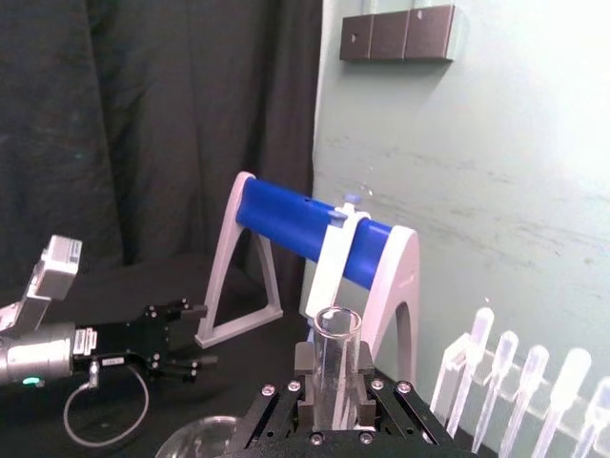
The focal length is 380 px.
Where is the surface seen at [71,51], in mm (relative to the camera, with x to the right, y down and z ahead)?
(-403, -309, 641)

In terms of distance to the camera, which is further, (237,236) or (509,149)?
(509,149)

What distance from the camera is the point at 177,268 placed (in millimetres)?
853

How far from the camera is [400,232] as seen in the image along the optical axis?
375 millimetres

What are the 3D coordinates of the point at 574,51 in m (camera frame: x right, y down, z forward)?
(0.416, -0.276, 0.574)

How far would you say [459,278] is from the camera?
2.568 ft

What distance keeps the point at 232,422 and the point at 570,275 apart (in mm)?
603

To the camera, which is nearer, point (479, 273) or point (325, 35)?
point (479, 273)

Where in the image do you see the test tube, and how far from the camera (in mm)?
(335, 358), 132 mm

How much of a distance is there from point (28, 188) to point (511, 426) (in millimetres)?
813

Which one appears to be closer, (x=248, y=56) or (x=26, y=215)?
(x=26, y=215)

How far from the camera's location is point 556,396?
0.30 meters

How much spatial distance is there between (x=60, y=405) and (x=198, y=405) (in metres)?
0.17

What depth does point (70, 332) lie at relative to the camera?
397 mm

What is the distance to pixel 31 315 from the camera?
33.8cm

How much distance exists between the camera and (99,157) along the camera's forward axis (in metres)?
0.73

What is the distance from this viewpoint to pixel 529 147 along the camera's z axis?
0.64 metres

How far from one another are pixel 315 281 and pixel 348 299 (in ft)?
2.18
